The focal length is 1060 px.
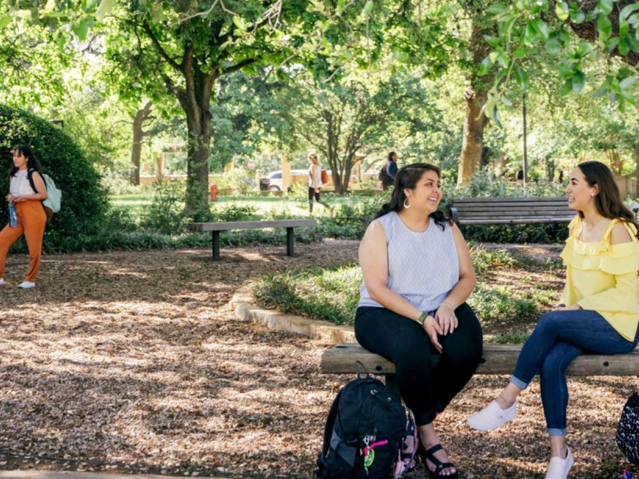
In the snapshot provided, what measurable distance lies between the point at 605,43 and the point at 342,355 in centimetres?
173

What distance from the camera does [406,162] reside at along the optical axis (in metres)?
45.7

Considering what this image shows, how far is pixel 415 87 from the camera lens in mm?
37750

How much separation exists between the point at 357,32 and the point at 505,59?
3753mm

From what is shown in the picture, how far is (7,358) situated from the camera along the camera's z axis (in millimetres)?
7518

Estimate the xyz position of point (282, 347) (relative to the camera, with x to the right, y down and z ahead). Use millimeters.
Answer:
(-257, 775, 7668)

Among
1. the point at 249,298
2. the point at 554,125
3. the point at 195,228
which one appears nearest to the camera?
the point at 249,298

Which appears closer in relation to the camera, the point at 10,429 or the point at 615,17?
the point at 10,429

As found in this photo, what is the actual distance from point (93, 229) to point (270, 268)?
12.6ft

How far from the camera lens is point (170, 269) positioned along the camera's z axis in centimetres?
1315

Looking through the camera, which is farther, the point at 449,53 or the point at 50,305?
the point at 449,53

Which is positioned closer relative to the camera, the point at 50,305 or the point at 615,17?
the point at 615,17

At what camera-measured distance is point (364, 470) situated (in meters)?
4.34

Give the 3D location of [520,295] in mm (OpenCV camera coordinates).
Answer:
(1783, 494, 9258)

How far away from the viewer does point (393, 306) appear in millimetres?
4609

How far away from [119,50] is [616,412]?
15347mm

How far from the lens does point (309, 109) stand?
132ft

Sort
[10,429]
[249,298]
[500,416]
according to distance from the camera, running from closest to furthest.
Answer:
[500,416] → [10,429] → [249,298]

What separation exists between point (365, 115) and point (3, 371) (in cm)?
3317

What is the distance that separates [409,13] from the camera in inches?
460

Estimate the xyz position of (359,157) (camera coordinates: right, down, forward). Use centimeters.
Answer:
(176, -357, 4620)

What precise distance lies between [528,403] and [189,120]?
1467cm

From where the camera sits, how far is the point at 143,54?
1955 centimetres
